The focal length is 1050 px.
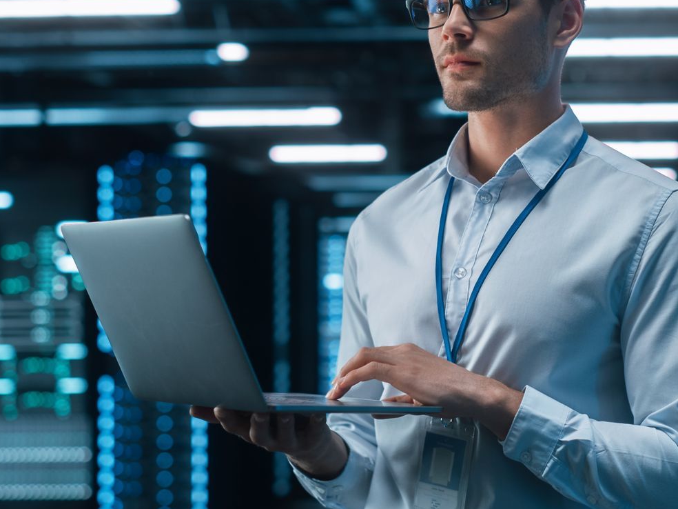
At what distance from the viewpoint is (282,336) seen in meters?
6.30

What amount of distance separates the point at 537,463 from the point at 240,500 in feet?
18.4

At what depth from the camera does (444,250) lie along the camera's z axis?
1.23 meters

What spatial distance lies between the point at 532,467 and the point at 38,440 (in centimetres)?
565

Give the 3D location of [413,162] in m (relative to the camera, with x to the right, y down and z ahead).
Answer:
(0.40, -0.49, 5.54)

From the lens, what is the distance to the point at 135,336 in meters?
1.17

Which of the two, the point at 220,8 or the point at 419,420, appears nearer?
the point at 419,420

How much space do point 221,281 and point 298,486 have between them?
1.52 m

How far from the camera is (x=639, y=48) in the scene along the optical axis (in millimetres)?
5711

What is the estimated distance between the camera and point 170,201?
6.25 m

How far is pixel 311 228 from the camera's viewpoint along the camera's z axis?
6.05 metres

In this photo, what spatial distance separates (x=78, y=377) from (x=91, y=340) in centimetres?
24

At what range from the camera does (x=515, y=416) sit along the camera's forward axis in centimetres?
103

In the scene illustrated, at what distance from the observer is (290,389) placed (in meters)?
6.16

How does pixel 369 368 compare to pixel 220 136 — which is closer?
pixel 369 368

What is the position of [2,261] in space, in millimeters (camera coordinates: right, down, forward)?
(-1971, 40, 6289)

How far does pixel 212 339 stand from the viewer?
104cm

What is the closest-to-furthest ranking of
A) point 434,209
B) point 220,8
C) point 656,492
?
point 656,492 → point 434,209 → point 220,8

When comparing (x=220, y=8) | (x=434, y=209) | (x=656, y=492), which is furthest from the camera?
(x=220, y=8)

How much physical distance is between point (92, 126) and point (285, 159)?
1.30 meters

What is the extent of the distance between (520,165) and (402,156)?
440 centimetres

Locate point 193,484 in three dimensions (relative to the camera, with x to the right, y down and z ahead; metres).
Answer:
(-0.86, 1.36, 6.33)

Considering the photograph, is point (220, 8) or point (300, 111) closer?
point (300, 111)
